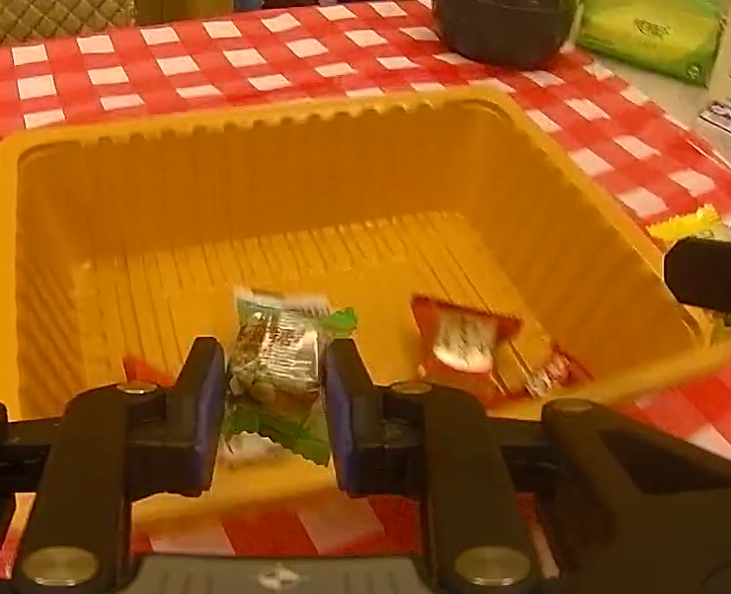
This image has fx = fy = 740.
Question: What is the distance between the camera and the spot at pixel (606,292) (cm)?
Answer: 32.6 centimetres.

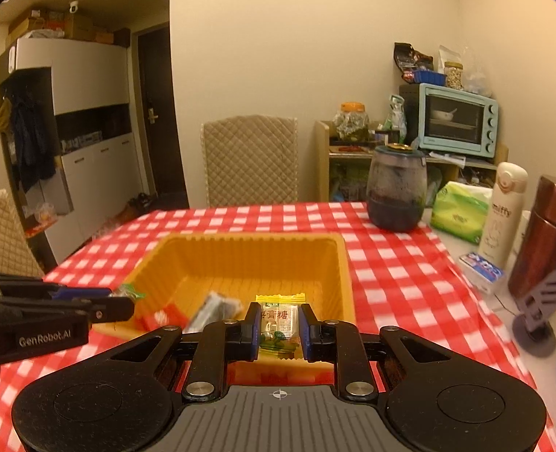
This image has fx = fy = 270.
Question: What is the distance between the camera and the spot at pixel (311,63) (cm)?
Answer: 118.0 centimetres.

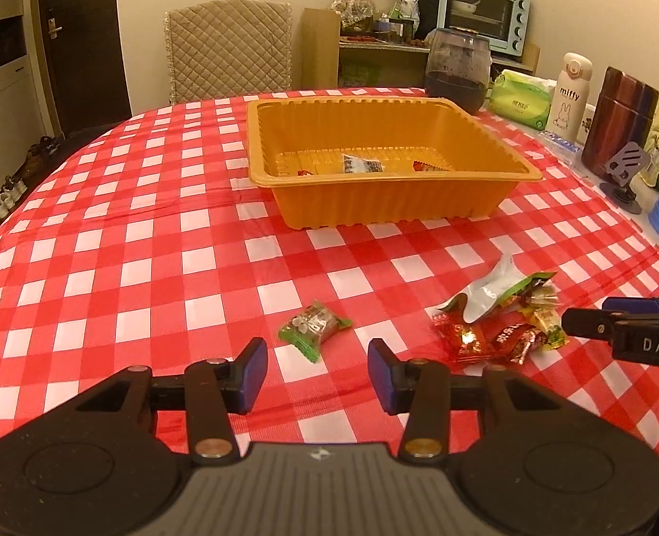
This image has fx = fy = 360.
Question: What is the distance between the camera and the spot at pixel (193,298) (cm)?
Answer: 24.9 centimetres.

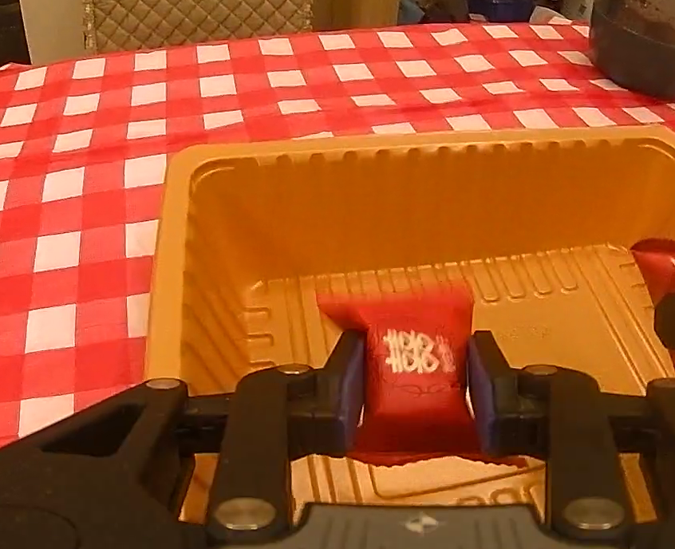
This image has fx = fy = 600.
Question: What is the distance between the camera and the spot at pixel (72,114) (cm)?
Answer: 40.7 centimetres.

